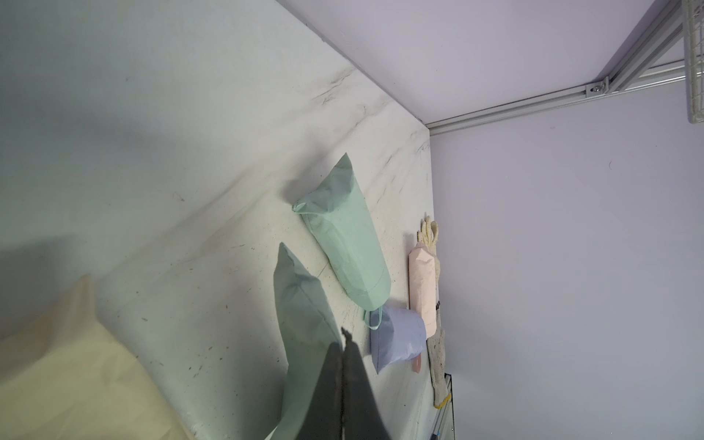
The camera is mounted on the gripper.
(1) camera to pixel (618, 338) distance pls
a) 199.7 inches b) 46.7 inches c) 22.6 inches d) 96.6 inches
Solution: c
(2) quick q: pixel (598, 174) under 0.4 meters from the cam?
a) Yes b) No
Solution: b
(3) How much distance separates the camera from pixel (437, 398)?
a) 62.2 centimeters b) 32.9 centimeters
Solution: a
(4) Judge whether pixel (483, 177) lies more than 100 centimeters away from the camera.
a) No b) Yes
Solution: a
